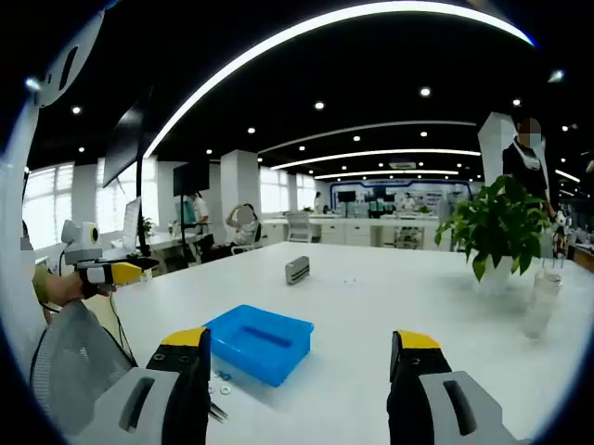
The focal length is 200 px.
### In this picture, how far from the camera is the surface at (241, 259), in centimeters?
96 cm or so.

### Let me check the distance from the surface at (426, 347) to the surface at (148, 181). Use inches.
Close to 185 in.

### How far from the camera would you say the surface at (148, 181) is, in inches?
That's 125 in.

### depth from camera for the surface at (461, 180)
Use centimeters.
385 cm.

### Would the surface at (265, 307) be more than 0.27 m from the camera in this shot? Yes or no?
Yes

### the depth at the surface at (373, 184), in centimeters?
528 cm, roughly.

